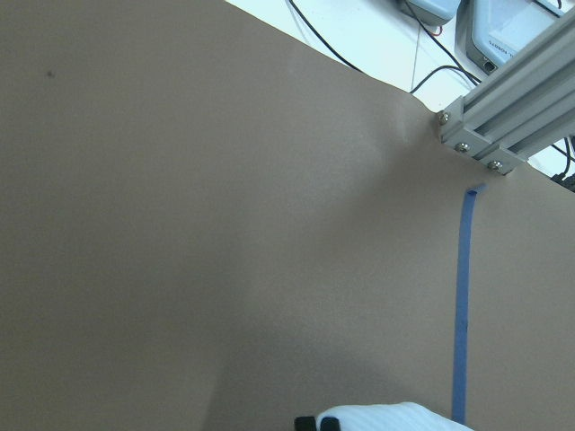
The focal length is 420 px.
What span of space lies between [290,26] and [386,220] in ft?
0.98

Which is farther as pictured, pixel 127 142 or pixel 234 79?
pixel 234 79

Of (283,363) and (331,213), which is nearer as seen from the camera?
(283,363)

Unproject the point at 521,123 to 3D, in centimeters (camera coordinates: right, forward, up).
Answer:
(16.1, 28.8, 6.5)

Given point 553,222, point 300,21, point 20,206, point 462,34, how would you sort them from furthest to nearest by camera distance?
point 462,34
point 300,21
point 553,222
point 20,206

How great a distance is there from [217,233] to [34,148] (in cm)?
10.0

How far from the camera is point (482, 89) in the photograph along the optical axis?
0.29 metres

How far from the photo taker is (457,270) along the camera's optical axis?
0.937 ft

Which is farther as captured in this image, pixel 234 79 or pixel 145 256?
pixel 234 79

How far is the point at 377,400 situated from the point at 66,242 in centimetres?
17.9

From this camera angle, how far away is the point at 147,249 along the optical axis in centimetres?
21.0

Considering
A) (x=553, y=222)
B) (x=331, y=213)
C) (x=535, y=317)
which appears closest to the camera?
(x=331, y=213)

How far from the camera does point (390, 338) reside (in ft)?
0.80

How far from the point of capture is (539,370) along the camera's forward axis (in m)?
0.28

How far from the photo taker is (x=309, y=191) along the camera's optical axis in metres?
0.26

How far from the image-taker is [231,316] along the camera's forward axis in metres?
0.21

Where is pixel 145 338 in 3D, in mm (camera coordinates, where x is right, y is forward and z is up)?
(-66, 194, -56)

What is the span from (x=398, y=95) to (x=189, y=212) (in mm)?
199

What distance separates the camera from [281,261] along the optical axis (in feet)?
0.78

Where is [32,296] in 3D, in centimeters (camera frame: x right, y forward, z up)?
(-11.2, 18.2, -3.5)

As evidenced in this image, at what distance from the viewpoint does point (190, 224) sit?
224mm

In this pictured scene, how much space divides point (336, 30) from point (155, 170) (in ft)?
1.18

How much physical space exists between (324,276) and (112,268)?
11.4 cm
